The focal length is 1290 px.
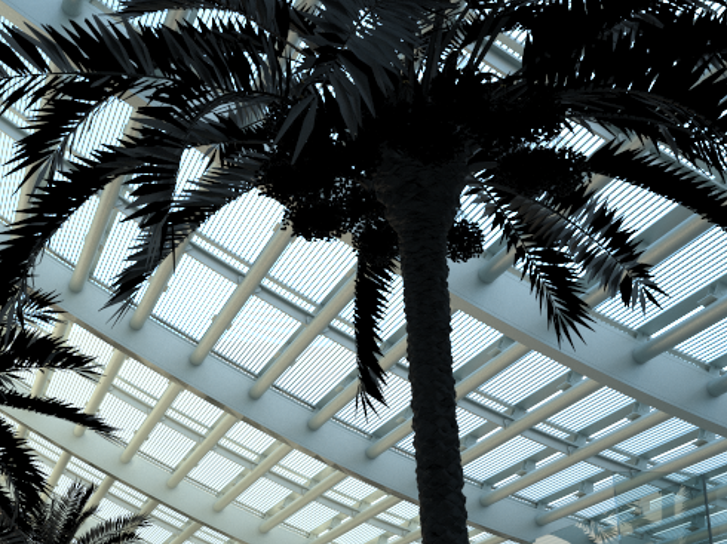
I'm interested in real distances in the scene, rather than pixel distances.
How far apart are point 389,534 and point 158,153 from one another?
18.7 meters

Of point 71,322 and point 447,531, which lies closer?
point 447,531

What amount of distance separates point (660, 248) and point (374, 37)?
709 cm

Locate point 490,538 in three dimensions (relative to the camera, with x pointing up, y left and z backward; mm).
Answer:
(-4371, -2072, -20789)

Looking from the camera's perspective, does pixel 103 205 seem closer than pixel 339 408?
Yes

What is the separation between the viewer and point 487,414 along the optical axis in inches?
646

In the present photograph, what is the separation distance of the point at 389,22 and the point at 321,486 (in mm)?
16119

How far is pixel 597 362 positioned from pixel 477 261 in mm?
1657

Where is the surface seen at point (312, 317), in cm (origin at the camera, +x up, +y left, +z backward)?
(-58, 63, -1607)

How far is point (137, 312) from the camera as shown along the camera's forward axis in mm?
17854

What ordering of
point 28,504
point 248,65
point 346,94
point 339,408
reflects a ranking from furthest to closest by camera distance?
point 339,408
point 28,504
point 248,65
point 346,94

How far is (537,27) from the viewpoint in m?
7.17

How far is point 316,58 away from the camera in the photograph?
16.0ft

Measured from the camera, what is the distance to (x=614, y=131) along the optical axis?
1088cm

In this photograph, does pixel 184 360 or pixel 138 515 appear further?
pixel 138 515

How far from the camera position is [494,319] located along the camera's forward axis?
13.3 m

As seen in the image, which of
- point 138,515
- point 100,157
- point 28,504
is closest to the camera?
point 100,157

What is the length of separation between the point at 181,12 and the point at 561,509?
985 cm

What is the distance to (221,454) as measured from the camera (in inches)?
842

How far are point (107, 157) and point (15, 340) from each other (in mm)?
5725

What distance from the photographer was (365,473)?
18.7 metres

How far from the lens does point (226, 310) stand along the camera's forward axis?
16558mm

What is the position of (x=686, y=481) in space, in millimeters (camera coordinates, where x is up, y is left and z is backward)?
(-1019, -1577, -6178)
